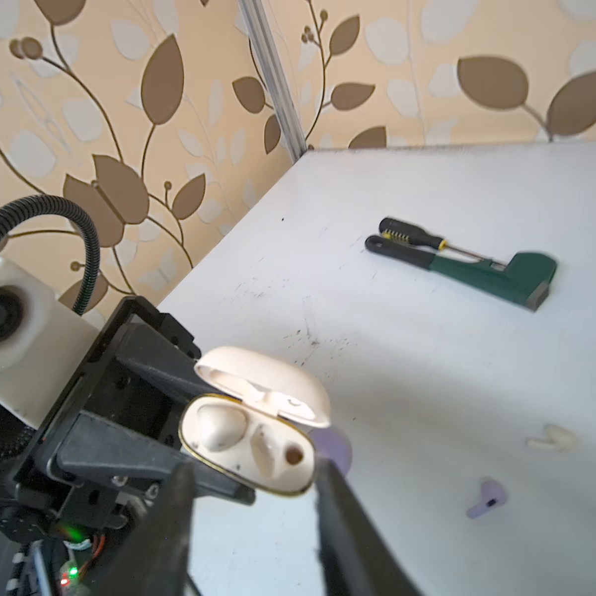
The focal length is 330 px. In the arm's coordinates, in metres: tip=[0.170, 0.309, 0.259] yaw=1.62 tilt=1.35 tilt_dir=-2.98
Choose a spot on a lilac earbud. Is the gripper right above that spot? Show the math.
Lilac earbud: pixel (489, 497)
Where the gripper would land: (280, 507)
Offset right in the picture ≈ 0.087 m
Offset up in the picture ≈ 0.063 m
Picture right, in the arm's axes = (cos(yaw), sin(yaw)) = (cos(1.62), sin(1.62)) = (-0.049, 0.999)
Picture up, in the arm's axes = (-sin(yaw), cos(yaw)) = (-0.999, -0.049)
Move = offset right · picture right + offset up · picture up = 0.087 · (-0.049, 0.999) + 0.063 · (-0.999, -0.049) = (-0.067, 0.084) m
Target = tip + move = (0.170, 0.309) + (-0.067, 0.084) = (0.103, 0.393) m
Length of the move = √((-0.067)² + 0.084²) = 0.107 m
Lined up (within 0.02 m)? 0.107 ≥ 0.02, so no
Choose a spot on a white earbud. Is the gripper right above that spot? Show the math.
White earbud: pixel (549, 438)
Where the gripper would land: (280, 507)
Offset right in the picture ≈ 0.148 m
Offset up in the picture ≈ 0.096 m
Picture right, in the arm's axes = (cos(yaw), sin(yaw)) = (cos(1.62), sin(1.62)) = (-0.049, 0.999)
Picture up, in the arm's axes = (-sin(yaw), cos(yaw)) = (-0.999, -0.049)
Move = offset right · picture right + offset up · picture up = 0.148 · (-0.049, 0.999) + 0.096 · (-0.999, -0.049) = (-0.103, 0.143) m
Target = tip + move = (0.170, 0.309) + (-0.103, 0.143) = (0.067, 0.452) m
Length of the move = √((-0.103)² + 0.143²) = 0.176 m
Lined up (within 0.02 m)? 0.176 ≥ 0.02, so no
